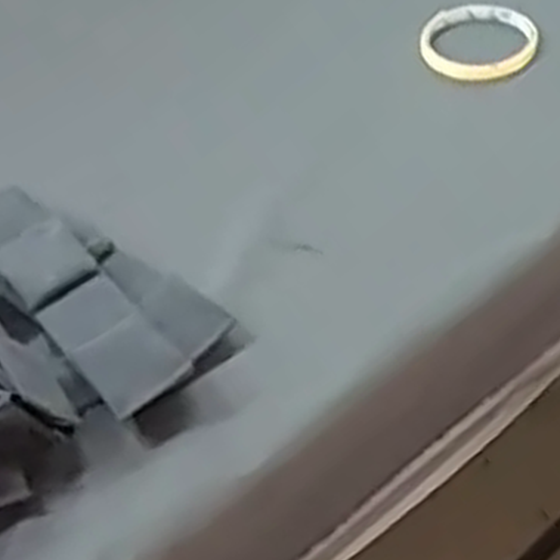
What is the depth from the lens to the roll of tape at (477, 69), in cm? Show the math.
Edges: (418, 44), (540, 44)
Actual size parallel to the image plane ≈ 9.2 cm
Size in the image = 540 - 418 = 122 px
Focal length ≈ 1180 px
Depth = focal length × actual size / size in the image = 1180 × 9.2 / 122 = 89.0 cm
